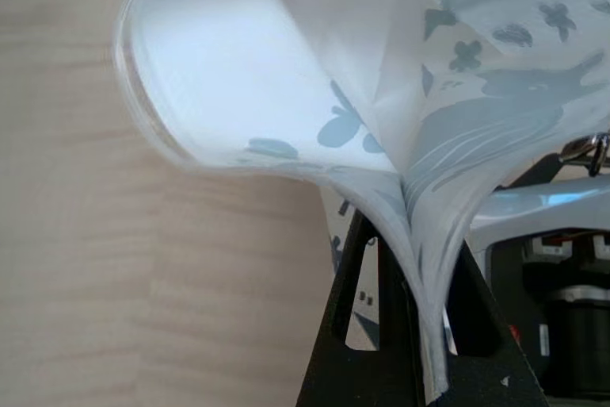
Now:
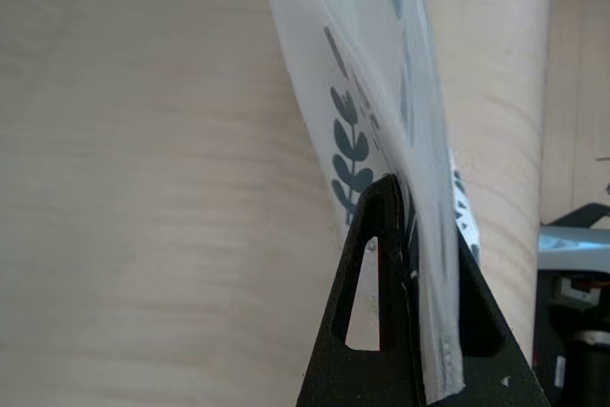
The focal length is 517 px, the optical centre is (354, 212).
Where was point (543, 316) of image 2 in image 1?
[517, 279]
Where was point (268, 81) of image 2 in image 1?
[117, 230]
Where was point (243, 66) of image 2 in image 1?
[83, 215]
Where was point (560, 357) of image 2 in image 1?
[542, 325]
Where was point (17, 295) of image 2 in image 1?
out of view
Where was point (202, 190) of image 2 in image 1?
[56, 405]
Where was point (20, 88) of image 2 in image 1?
out of view
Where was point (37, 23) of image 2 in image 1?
out of view
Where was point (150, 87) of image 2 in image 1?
out of view
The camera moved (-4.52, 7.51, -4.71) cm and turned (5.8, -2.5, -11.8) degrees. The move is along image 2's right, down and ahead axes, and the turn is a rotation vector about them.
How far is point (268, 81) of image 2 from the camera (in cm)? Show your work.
Same point in image 1: (117, 230)
Lens distortion: small
With the camera's turn undone = (117, 230) rotated by (-5.8, 2.5, 11.8) degrees = (139, 235)
Shift in y = 235 − 81 = 154 px
Pixels from centre = 235 − 212 = 23 px
Depth = (focal length × move down − pixels from centre × move ahead) / shift = (517 × 7.51 − 23 × (-4.71)) / 154 = (3882.67 − (-108.33)) / 154 = 3991 / 154 = 25.9 cm
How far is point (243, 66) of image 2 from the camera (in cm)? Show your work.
Same point in image 1: (83, 215)
Lens distortion: small
With the camera's turn undone = (83, 215) rotated by (-5.8, 2.5, 11.8) degrees = (111, 214)
Shift in y = 214 − 66 = 148 px
Pixels from centre = 214 − 212 = 2 px
Depth = (focal length × move down − pixels from centre × move ahead) / shift = (517 × 7.51 − 2 × (-4.71)) / 148 = (3882.67 − (-9.42)) / 148 = 3892.09 / 148 = 26.3 cm
